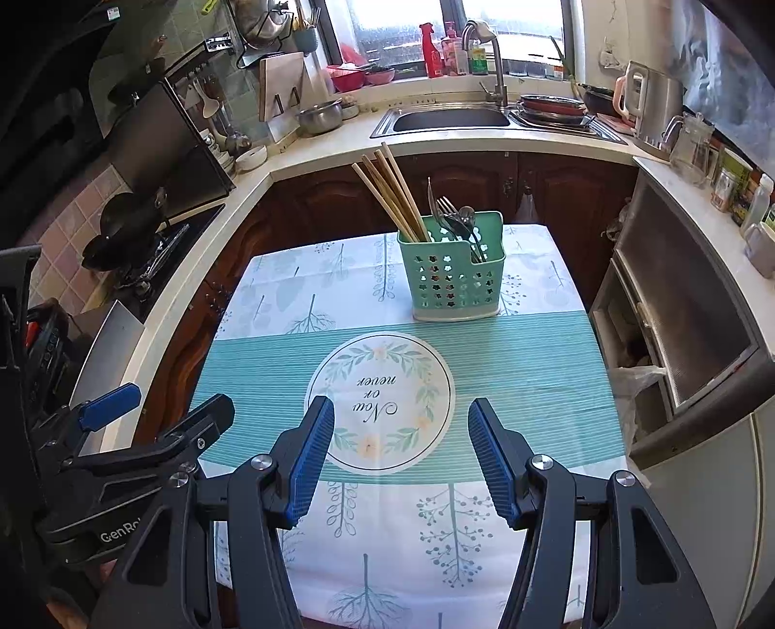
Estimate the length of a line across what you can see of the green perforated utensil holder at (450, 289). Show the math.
Physical size ≈ 12.8 cm
Edges: (406, 271), (503, 263)
Apparent size = √((503 − 406)² + (271 − 263)²) = 97 px
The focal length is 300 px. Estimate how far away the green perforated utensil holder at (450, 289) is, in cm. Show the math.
Distance = focal length × physical size / apparent size = 300 × 12.8 / 97 = 39.6 cm
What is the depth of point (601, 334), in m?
1.009
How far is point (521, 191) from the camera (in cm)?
75.3
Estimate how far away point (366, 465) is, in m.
0.347
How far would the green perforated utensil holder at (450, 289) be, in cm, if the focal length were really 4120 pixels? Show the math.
Distance = focal length × physical size / apparent size = 4120 × 12.8 / 97 = 543.7 cm
